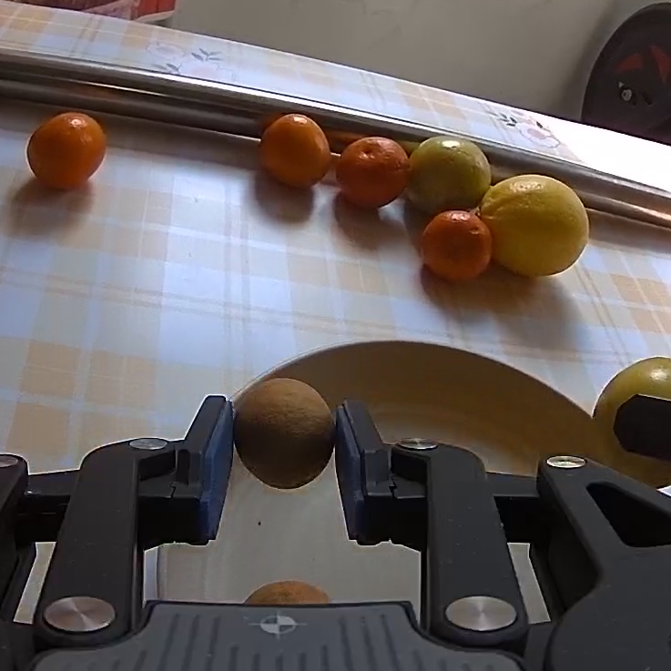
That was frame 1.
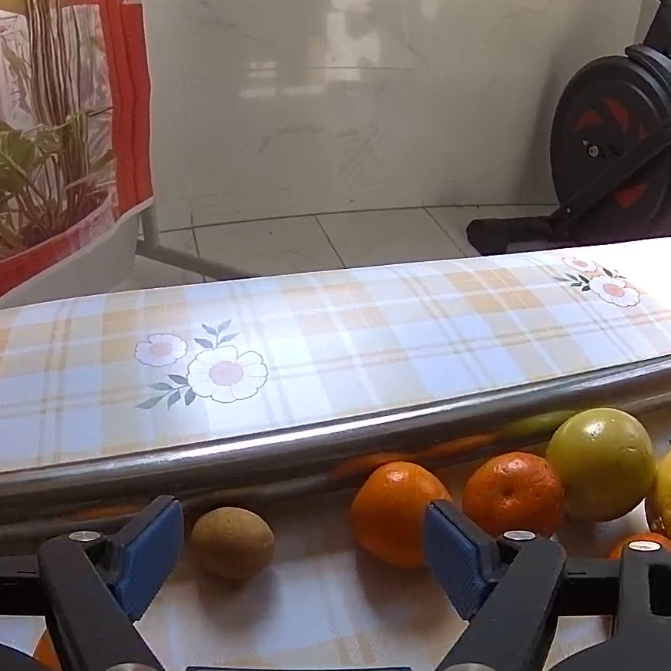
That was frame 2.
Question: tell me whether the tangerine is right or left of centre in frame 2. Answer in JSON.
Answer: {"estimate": "right"}

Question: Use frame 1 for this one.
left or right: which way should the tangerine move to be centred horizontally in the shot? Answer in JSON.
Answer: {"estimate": "right"}

